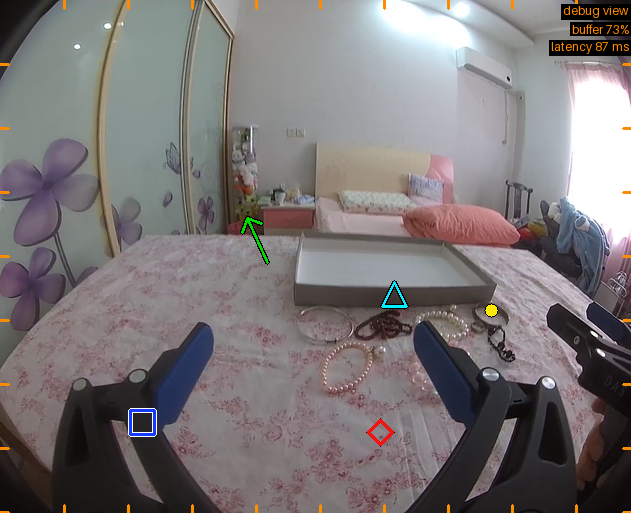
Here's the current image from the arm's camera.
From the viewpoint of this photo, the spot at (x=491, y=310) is 309 mm away.
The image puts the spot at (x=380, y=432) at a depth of 157 mm.
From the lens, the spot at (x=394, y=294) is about 312 mm away.
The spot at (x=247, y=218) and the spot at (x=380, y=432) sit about 2205 mm from each other.
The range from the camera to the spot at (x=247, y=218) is 2188 mm.
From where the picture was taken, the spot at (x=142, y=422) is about 41 mm away.
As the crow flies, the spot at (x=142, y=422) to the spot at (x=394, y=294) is 312 mm.
